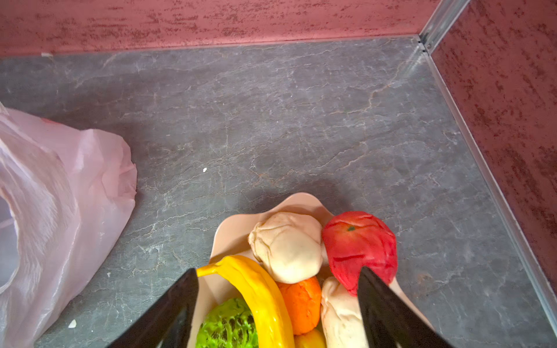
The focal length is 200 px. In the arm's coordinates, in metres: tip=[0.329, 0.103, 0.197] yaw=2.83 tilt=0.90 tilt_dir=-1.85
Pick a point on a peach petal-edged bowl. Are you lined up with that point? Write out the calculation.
Peach petal-edged bowl: at (232, 229)
Where the gripper would land if it went straight down: (276, 273)
Error right in the image ≈ -0.052 m
Error up in the image ≈ 0.043 m
Image right, in the arm's axes = (cos(yaw), sin(yaw)) = (cos(2.83), sin(2.83)) = (-0.952, 0.307)
Image up, in the arm's axes = (-sin(yaw), cos(yaw)) = (-0.307, -0.952)
Move = error right × image right + error up × image up = -0.052 × (-0.952, 0.307) + 0.043 × (-0.307, -0.952) = (0.036, -0.057) m
New position = tip + move = (0.329, 0.103) + (0.036, -0.057) = (0.365, 0.046) m
Length of the move = √(0.036² + (-0.057)²) = 0.067 m
Lined up (within 0.02 m)? 0.067 ≥ 0.02, so no
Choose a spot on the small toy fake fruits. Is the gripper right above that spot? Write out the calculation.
Small toy fake fruits: at (256, 283)
Where the gripper would land if it went straight down: (276, 273)
Error right in the image ≈ -0.019 m
Error up in the image ≈ -0.007 m
Image right, in the arm's axes = (cos(yaw), sin(yaw)) = (cos(2.83), sin(2.83)) = (-0.952, 0.307)
Image up, in the arm's axes = (-sin(yaw), cos(yaw)) = (-0.307, -0.952)
Move = error right × image right + error up × image up = -0.019 × (-0.952, 0.307) + (-0.007) × (-0.307, -0.952) = (0.020, 0.001) m
New position = tip + move = (0.329, 0.103) + (0.020, 0.001) = (0.349, 0.104) m
Length of the move = √(0.020² + 0.001²) = 0.02002 m
Lined up (within 0.02 m)? 0.02002 ≥ 0.02, so no
